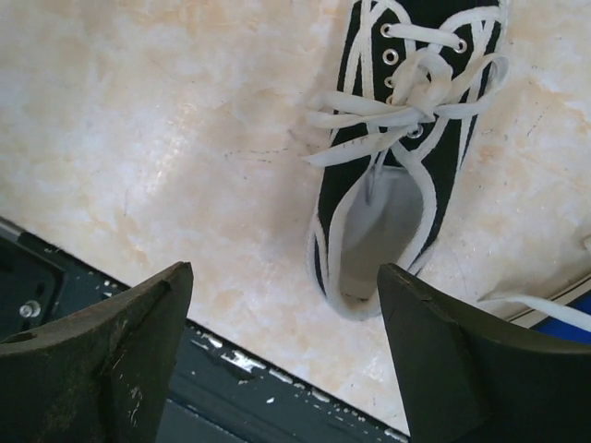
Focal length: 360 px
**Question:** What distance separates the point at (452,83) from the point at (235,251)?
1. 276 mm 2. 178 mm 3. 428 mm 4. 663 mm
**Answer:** 2. 178 mm

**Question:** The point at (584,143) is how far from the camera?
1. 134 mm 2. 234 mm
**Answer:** 2. 234 mm

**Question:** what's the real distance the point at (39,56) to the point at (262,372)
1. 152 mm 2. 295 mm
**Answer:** 2. 295 mm

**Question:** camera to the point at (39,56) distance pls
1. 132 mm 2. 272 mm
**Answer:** 2. 272 mm

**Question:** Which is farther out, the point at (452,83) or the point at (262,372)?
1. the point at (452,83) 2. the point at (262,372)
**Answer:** 2. the point at (262,372)

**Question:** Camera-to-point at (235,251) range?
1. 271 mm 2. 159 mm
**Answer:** 1. 271 mm

